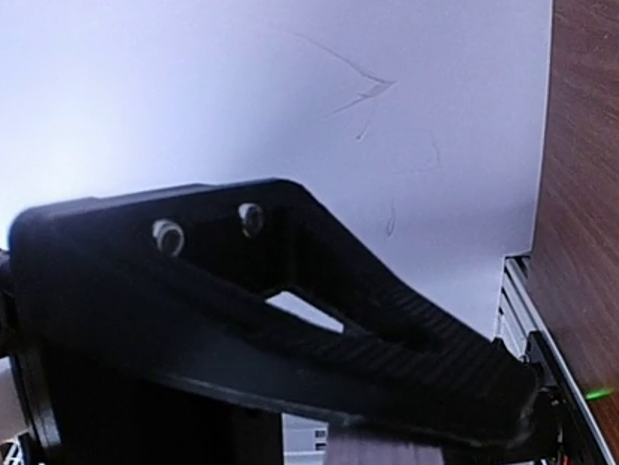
The surface at (419, 175) lies at roughly 0.524 metres from the camera.
The surface at (241, 129) lies at roughly 0.518 metres from the camera.
In this photo, of the surface at (456, 374) and the surface at (592, 123), the one closer to the camera is the surface at (456, 374).
Between the surface at (522, 27) and the surface at (401, 426), the one that lies farther from the camera is the surface at (522, 27).
The surface at (377, 56) has a depth from the camera of 0.469 metres.
The surface at (419, 175) and the surface at (401, 426) sit about 0.480 metres from each other.
The real-world distance between the surface at (592, 123) and the surface at (522, 27) is approximately 0.153 metres.
The surface at (241, 129) and the surface at (456, 374) are 0.477 metres apart.
